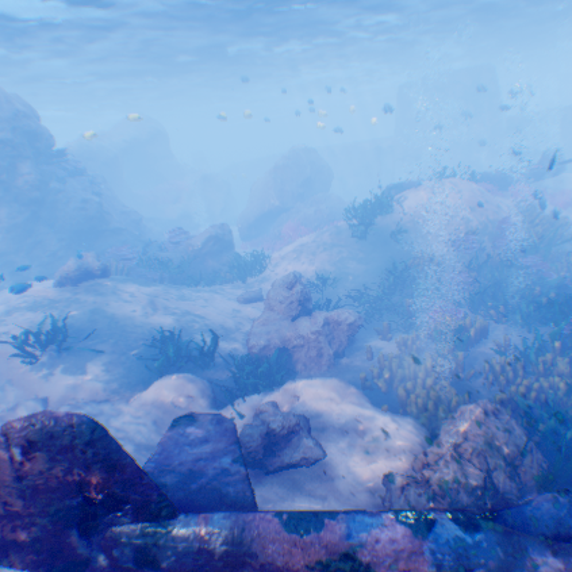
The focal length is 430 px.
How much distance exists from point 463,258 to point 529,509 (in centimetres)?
1422

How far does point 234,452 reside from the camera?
19.3 feet

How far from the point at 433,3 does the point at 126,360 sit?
26241 mm

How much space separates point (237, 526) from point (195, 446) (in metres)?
1.83

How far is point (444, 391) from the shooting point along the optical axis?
348 inches

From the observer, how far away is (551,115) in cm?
3776

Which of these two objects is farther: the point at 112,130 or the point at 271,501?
the point at 112,130

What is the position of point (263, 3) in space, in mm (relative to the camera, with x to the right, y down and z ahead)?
(-1073, -13950, 22480)

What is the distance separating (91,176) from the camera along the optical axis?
25982mm

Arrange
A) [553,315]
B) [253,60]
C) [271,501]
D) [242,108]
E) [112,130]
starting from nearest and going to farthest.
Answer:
1. [271,501]
2. [553,315]
3. [253,60]
4. [112,130]
5. [242,108]

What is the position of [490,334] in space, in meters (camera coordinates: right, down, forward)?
(6.03, 1.47, 12.41)

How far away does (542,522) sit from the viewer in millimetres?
4121

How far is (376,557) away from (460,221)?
53.4 ft

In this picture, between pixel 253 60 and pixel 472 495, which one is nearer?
pixel 472 495

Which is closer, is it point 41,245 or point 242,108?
point 41,245

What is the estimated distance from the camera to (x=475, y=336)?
11873 mm

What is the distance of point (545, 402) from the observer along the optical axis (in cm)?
889

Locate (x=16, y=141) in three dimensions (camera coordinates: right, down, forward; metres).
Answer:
(-11.59, -6.17, 19.68)

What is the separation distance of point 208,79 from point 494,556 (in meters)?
43.7

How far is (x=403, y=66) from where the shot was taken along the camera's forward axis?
46985 millimetres

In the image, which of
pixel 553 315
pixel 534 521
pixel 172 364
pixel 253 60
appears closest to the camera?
pixel 534 521

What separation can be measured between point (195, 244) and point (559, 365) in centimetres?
1635

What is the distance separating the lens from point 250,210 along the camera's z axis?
29.5m
